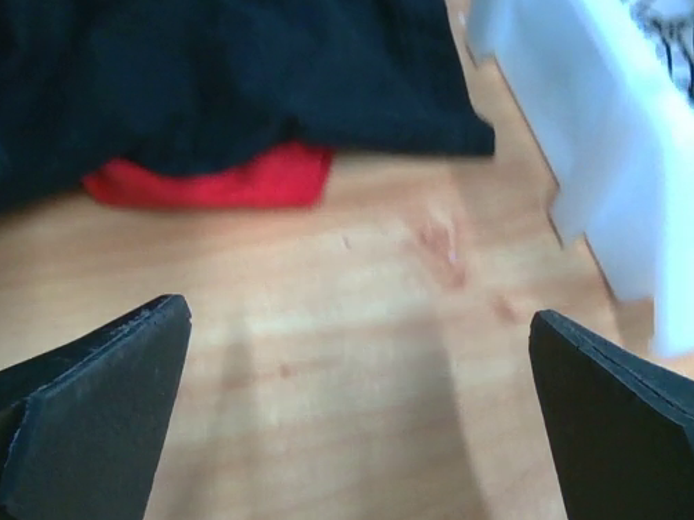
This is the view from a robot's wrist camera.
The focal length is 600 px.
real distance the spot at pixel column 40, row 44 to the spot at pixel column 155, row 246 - 90 mm.
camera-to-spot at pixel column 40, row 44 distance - 225 mm.
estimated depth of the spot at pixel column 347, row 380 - 194 mm.
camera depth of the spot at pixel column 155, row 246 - 218 mm.
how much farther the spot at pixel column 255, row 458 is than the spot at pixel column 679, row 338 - 25 mm.
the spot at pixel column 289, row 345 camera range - 200 mm.
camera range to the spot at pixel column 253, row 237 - 218 mm.
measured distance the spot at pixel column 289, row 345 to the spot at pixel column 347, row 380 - 23 mm.
